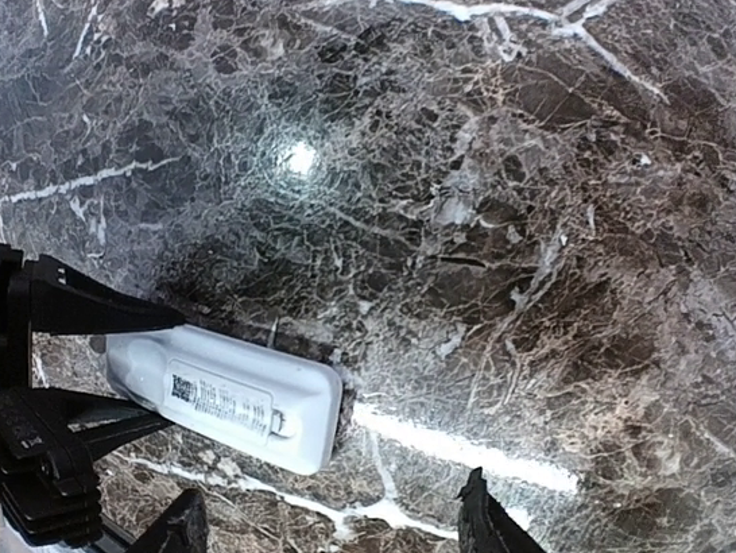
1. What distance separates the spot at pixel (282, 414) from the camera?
178 mm.
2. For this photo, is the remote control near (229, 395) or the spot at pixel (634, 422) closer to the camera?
The spot at pixel (634, 422).
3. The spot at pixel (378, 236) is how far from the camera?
183 mm.
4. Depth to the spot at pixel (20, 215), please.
262 mm.
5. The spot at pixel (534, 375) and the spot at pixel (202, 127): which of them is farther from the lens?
The spot at pixel (202, 127).
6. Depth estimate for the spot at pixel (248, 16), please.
195 mm.
